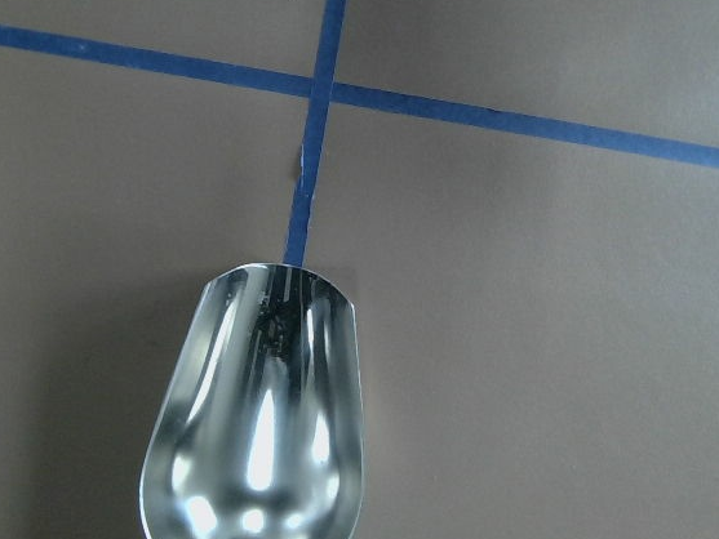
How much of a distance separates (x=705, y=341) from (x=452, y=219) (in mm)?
150

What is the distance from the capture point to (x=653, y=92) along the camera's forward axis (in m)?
0.313

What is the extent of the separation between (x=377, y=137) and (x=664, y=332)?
18.2cm

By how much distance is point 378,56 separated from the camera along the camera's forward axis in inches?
11.78

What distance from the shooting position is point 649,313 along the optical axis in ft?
1.042

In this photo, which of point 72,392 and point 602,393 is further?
point 602,393

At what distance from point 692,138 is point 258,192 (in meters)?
0.227

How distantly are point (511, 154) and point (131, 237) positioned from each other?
0.645 feet

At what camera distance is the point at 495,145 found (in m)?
0.306

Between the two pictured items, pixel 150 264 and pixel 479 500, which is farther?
pixel 479 500

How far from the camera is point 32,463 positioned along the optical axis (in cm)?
29.2

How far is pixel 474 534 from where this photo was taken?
0.314m

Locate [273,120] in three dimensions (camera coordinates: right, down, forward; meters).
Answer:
(-0.043, -0.075, 0.296)

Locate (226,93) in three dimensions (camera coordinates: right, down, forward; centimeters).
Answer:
(-6.6, -8.8, 29.3)

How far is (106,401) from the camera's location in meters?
0.294

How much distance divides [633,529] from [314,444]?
17.9 centimetres

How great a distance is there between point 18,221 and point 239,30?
0.144m

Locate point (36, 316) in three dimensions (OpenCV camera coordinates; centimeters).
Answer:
(-15.9, 2.3, 29.0)

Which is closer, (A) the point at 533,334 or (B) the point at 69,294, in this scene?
(B) the point at 69,294

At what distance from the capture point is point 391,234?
304 millimetres

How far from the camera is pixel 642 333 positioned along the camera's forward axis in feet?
1.043
